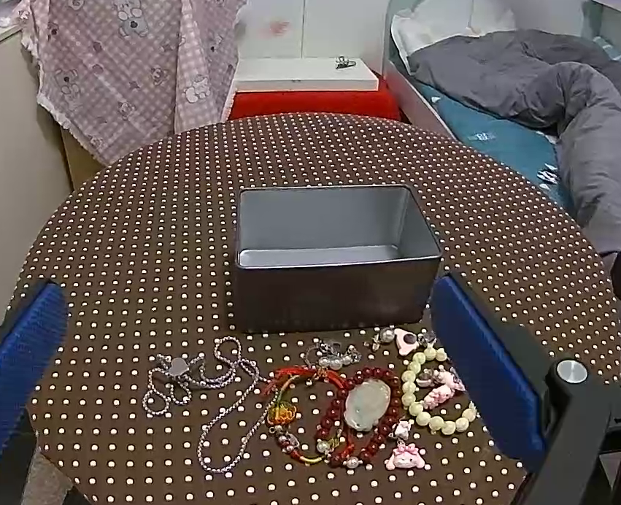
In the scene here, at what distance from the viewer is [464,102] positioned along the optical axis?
138.8 centimetres

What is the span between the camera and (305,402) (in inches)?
11.34

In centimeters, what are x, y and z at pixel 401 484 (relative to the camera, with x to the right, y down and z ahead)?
(5.8, 14.2, 24.4)

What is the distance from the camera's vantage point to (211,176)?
48.5 cm

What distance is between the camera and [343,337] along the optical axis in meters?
0.33

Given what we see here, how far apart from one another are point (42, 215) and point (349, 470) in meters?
1.22

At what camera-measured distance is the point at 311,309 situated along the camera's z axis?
0.32 meters

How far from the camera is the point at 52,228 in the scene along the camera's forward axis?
393mm

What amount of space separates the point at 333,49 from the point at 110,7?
1.09m

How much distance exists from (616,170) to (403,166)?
625 mm

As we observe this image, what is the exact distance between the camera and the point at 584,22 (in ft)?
5.93

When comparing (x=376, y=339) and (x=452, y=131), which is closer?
(x=376, y=339)

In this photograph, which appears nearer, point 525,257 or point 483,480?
point 483,480

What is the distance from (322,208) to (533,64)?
54.88 inches

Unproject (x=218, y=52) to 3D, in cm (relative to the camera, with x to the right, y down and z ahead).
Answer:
(-30.3, -66.9, 138.5)

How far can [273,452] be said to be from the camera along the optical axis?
258 mm

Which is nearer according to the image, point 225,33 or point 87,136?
point 87,136

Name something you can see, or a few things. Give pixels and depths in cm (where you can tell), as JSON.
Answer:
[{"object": "pale pendant", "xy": [360, 414], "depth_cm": 27.4}, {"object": "round dotted table", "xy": [138, 228], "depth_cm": 40.8}, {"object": "cream bead bracelet", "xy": [437, 395]}, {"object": "cloth-draped stand", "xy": [130, 45], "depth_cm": 102.8}, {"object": "red stool", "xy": [313, 103]}, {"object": "grey metal box", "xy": [335, 257]}]
